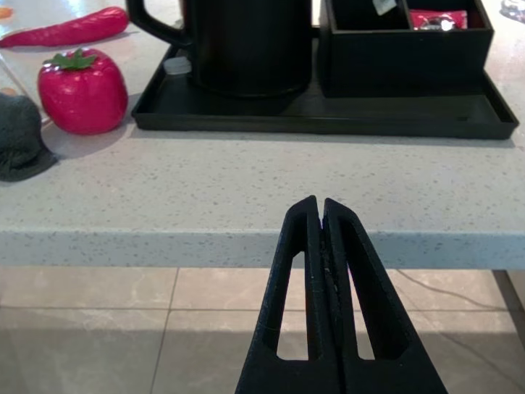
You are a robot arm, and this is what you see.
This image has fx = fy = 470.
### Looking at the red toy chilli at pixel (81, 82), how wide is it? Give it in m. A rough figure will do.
around 0.07 m

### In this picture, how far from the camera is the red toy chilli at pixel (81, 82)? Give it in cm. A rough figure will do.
around 39 cm

